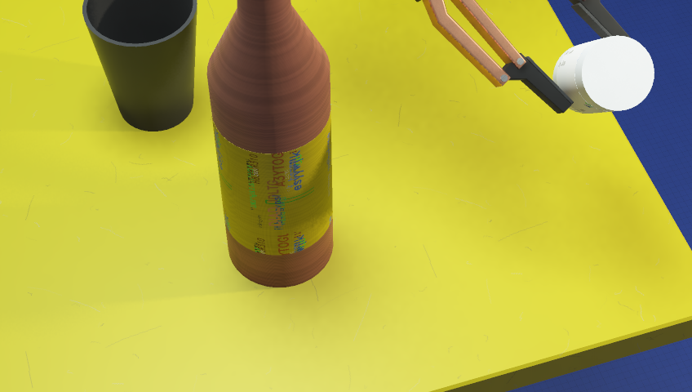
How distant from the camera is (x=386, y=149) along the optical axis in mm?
1068

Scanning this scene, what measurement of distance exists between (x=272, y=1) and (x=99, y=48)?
0.815 ft

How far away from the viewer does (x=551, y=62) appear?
112.1cm

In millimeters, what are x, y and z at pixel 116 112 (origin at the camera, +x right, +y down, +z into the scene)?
(-178, -65, 1091)

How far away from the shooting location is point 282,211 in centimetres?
92.1

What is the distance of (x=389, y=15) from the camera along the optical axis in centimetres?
115.4

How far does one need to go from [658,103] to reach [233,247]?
3.538 feet

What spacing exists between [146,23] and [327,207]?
0.229 m

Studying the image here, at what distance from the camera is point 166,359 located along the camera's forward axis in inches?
37.67

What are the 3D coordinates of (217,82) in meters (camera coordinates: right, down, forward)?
(-0.078, -0.068, 0.851)

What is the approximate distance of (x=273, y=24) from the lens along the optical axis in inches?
32.10

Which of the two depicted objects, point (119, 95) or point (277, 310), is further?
point (119, 95)

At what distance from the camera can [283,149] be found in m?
0.871

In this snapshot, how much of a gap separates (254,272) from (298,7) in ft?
0.897

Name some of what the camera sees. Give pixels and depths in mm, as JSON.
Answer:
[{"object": "cup", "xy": [148, 68], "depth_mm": 1009}]

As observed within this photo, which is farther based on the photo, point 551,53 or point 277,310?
point 551,53

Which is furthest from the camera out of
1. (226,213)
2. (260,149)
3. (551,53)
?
(551,53)

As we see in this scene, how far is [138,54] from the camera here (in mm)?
994
